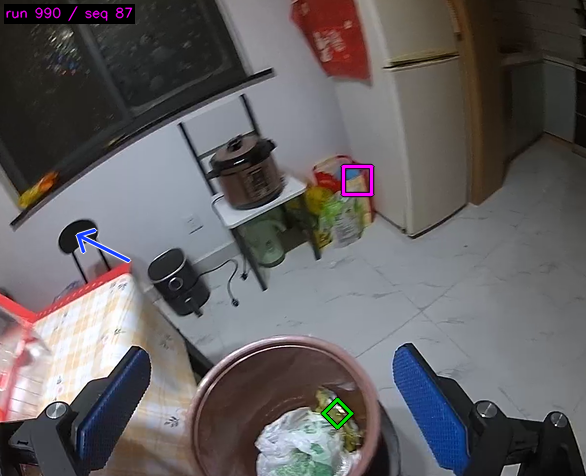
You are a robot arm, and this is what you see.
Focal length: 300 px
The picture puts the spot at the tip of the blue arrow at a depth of 104.1 centimeters.
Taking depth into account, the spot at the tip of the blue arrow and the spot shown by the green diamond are 119.9 centimeters apart.
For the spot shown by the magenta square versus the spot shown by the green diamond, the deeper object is the spot shown by the magenta square.
